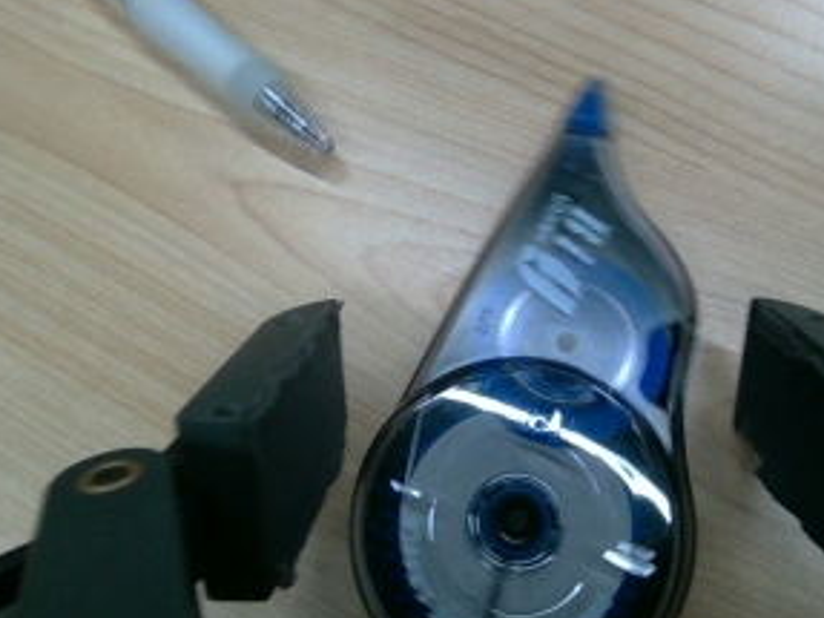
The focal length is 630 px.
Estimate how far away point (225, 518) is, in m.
0.064
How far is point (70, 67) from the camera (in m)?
0.134
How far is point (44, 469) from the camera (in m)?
0.108
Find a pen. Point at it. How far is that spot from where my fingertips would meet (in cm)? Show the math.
Where the fingertips would meet: pixel (542, 346), depth ≈ 11.2 cm
Pen: pixel (165, 15), depth ≈ 12.7 cm
Forward = object depth − fingertip depth = 12.7 − 11.2 = 1.5 cm
Right of the fingertips ≈ -7.6 cm
Down from the fingertips ≈ -6.7 cm
Straight-line distance = √(forward² + right² + down²) = √(1.5² + (-7.6)² + (-6.7)²) = 10.2 cm
